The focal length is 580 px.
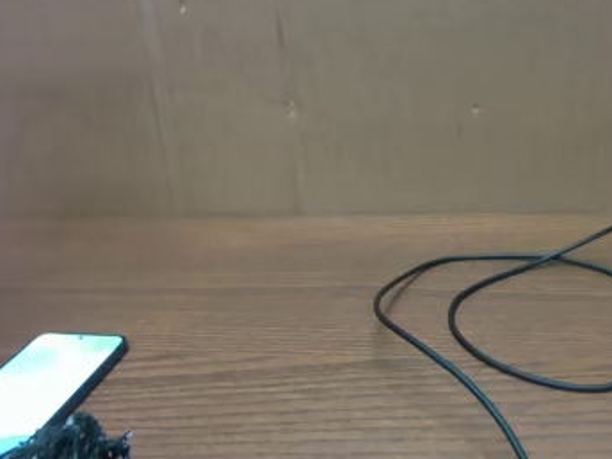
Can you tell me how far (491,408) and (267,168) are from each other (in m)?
0.40

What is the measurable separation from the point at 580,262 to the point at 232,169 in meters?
0.38

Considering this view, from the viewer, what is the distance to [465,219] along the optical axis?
597mm

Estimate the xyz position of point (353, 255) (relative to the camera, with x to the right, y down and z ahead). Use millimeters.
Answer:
(47, 25, 555)

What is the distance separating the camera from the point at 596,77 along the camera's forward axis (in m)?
0.53

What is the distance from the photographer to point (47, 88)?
26.54 inches

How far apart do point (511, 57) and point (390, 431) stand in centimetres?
38.1

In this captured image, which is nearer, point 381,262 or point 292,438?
point 292,438

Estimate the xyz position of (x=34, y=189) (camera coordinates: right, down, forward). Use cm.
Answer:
(-31.1, -4.7, 73.4)

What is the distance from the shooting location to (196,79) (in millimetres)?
628

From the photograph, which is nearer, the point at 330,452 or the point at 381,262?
the point at 330,452

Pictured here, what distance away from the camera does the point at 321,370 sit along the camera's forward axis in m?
0.40

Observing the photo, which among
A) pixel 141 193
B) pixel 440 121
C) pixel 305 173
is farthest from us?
pixel 141 193

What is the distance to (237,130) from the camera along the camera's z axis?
641mm

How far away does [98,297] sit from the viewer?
1.768 feet

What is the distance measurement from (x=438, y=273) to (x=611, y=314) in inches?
5.92

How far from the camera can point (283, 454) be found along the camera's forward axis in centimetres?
33.9

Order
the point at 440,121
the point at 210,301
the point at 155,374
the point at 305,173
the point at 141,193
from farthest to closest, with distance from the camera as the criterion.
the point at 141,193, the point at 305,173, the point at 440,121, the point at 210,301, the point at 155,374

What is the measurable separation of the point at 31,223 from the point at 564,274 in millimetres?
596

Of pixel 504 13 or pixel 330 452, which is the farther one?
pixel 504 13

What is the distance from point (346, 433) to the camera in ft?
1.14

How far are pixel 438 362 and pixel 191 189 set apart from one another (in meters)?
0.40

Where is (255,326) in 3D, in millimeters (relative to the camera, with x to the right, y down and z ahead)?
(-38, 76, 467)
